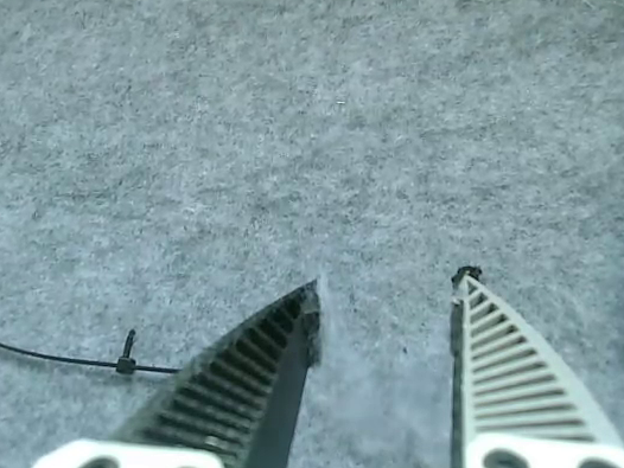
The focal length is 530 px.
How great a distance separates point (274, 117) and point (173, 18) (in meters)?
0.073

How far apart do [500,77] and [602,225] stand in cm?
6.4

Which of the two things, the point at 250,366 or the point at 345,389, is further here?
the point at 345,389

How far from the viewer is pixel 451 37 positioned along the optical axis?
20.2 cm

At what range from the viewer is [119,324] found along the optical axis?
185 millimetres

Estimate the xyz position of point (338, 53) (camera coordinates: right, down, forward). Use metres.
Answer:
(0.010, -0.071, 0.209)

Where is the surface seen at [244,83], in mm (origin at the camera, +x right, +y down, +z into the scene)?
(-26, -60, 212)

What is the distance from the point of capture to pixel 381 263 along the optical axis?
0.174m

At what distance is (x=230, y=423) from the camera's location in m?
0.089

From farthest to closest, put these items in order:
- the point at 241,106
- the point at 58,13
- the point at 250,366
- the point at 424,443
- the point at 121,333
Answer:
1. the point at 58,13
2. the point at 241,106
3. the point at 121,333
4. the point at 424,443
5. the point at 250,366

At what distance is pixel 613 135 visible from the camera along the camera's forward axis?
175 mm

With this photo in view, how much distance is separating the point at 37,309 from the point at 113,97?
88 mm

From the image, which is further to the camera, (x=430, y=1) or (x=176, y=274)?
(x=430, y=1)

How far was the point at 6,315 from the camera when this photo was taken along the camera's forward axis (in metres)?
0.194

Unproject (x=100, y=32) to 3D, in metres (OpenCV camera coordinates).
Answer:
(-0.092, -0.088, 0.236)

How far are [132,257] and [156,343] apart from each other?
3.3 centimetres

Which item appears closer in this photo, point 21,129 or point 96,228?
point 96,228

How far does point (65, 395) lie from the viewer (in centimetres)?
18.0

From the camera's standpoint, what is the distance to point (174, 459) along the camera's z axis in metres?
0.076

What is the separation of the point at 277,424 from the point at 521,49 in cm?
16.4

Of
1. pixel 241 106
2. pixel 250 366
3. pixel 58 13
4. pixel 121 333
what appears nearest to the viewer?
pixel 250 366

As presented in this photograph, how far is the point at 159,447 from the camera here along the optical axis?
8.2 cm

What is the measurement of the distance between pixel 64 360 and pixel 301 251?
86 mm
